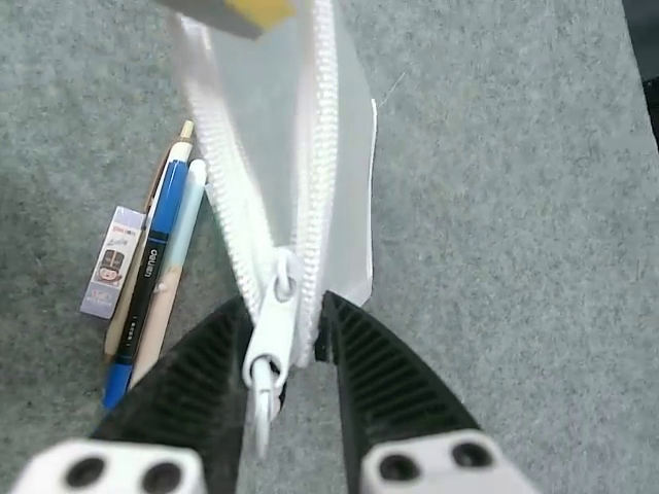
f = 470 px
Input: camera to the slider at (270, 341) distance pls
(Unit: cm) Digits only.
Output: 11
Input: what is distance of the spot at pixel (126, 191) to the camera
(Unit: cm) Digits only.
Output: 26
Input: Is the distance from the camera to the spot at pixel (602, 458) smaller than the distance from the camera to the spot at pixel (36, 394)? (yes/no)
Output: No.
Input: Estimate the camera's range to the spot at pixel (100, 122). (Unit: cm) Digits only.
Output: 26
Input: Is the spot at pixel (43, 248) less than 10 cm away from where the picture was taken? (yes/no)
Output: No.
